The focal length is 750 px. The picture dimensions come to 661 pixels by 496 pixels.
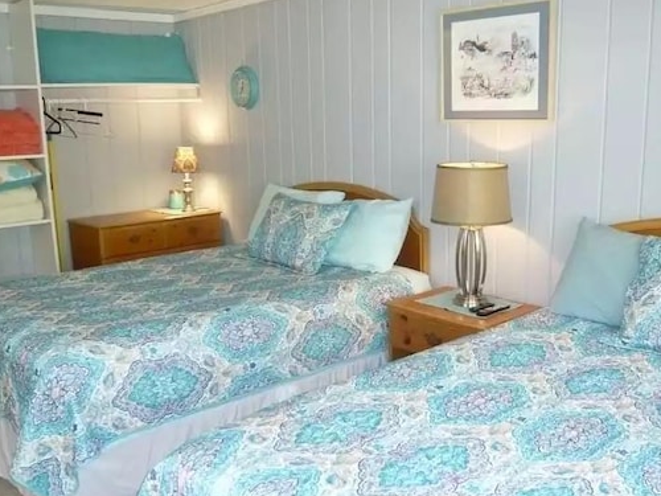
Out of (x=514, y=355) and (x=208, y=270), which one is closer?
(x=514, y=355)

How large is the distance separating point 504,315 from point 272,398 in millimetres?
963

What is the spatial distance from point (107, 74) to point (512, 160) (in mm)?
2570

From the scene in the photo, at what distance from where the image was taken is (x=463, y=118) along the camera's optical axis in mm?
3264

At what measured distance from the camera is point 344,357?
311 cm

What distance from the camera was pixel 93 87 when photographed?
466cm

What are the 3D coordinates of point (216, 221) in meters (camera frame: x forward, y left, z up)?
(4.84, 0.73, 0.17)

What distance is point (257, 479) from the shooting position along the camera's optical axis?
1.57 metres

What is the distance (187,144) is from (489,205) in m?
2.71

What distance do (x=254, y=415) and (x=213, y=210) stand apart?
121 inches

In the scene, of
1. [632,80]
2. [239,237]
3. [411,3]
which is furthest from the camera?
[239,237]

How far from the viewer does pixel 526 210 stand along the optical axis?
311cm

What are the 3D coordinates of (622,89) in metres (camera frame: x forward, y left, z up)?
(2.72, -1.07, 0.58)

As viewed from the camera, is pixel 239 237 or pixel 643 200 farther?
pixel 239 237

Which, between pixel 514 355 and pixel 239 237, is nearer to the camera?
pixel 514 355

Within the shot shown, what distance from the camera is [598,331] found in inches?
98.2

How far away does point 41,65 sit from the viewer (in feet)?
14.2

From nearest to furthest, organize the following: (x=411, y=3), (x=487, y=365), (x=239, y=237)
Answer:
1. (x=487, y=365)
2. (x=411, y=3)
3. (x=239, y=237)

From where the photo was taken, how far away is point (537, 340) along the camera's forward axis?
241 cm

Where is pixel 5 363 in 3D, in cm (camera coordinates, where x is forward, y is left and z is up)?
(265, 112, -40)

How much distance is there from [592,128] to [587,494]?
68.3 inches

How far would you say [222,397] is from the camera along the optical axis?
2762mm

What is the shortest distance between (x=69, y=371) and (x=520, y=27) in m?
2.11
